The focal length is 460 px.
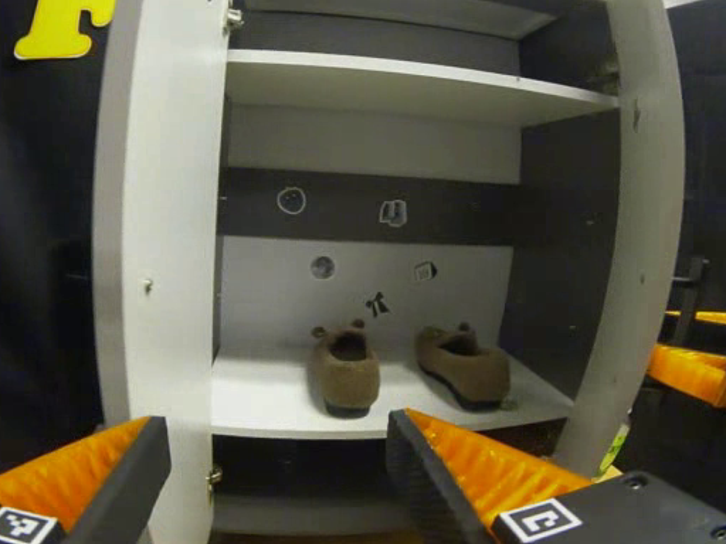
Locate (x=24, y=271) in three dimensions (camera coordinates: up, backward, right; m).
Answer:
(-0.023, -0.762, -0.700)

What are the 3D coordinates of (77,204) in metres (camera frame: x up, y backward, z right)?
(0.142, -0.774, -0.572)

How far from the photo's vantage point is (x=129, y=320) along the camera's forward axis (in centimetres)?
18.5

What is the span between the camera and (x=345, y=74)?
46.8 centimetres

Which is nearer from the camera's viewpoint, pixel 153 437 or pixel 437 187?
pixel 153 437

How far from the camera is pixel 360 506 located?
0.59 meters

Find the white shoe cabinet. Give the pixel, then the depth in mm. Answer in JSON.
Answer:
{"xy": [409, 92], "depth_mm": 540}

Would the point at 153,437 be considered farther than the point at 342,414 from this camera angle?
No

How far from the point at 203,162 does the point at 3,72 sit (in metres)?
0.79

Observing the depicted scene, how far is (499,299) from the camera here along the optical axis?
804 millimetres

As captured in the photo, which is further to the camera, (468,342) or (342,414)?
(468,342)

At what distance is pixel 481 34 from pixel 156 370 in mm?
782

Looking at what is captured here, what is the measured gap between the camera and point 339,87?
0.53 m

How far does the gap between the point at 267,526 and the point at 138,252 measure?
0.52 m

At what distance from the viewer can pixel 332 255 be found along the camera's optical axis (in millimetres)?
726

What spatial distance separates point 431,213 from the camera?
74.2 centimetres

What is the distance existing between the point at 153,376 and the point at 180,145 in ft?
0.53

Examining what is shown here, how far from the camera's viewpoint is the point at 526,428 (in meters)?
0.62
